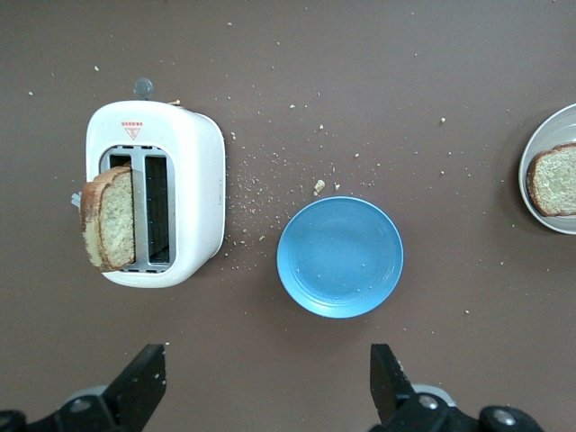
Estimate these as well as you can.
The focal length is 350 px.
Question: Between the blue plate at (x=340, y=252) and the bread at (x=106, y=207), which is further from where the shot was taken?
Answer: The farther one is the blue plate.

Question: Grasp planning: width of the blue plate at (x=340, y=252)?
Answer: Around 20 cm, I'd say.

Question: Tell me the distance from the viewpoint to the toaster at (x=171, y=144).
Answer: It's roughly 39 cm from the lens.

